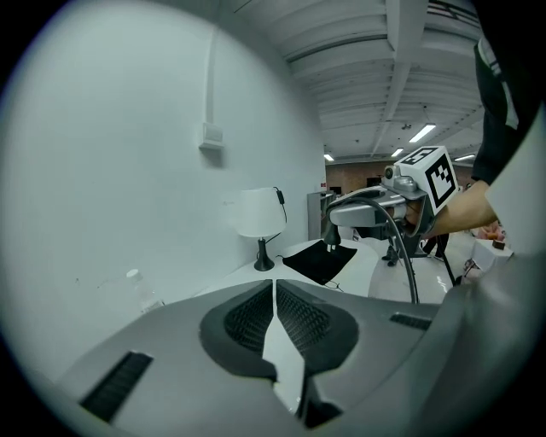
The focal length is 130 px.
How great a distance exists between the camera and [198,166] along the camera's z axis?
0.40m

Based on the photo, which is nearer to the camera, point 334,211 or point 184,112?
point 334,211

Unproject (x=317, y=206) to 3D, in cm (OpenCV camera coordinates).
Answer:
(44.4, -13.5, 124.4)

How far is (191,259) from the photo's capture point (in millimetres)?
406

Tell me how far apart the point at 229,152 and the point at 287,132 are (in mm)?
622

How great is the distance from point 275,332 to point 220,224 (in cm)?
42.4

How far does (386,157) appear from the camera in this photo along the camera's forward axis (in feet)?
11.51

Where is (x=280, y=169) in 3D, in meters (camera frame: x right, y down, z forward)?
(0.047, -0.342, 0.840)

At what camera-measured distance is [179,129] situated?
322 millimetres

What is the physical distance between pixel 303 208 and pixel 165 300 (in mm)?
1162

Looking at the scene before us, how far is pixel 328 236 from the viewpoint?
0.19 meters

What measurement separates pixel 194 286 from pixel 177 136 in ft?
1.76

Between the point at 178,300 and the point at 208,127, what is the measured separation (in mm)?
623

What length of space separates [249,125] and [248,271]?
0.73 metres

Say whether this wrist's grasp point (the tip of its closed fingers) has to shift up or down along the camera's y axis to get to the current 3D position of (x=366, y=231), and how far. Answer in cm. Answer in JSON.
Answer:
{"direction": "up", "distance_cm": 3.2}

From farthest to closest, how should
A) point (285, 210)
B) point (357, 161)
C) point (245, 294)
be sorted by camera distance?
point (357, 161)
point (285, 210)
point (245, 294)

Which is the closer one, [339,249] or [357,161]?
[339,249]

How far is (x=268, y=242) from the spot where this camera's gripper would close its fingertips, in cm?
65.9

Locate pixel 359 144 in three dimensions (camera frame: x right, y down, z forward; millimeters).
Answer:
(2807, -2447, 3384)

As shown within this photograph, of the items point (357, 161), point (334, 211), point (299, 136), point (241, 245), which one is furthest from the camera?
point (357, 161)

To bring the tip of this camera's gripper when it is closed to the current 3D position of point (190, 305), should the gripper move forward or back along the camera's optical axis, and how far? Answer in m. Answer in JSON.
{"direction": "back", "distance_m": 0.049}

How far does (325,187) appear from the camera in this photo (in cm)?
154.5

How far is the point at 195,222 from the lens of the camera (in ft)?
1.36

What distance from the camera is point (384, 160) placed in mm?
3563

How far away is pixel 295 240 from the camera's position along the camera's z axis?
110.0 centimetres

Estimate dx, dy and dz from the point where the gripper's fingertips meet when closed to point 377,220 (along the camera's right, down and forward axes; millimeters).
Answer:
(126, -52, 30)

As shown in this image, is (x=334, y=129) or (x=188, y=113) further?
(x=334, y=129)
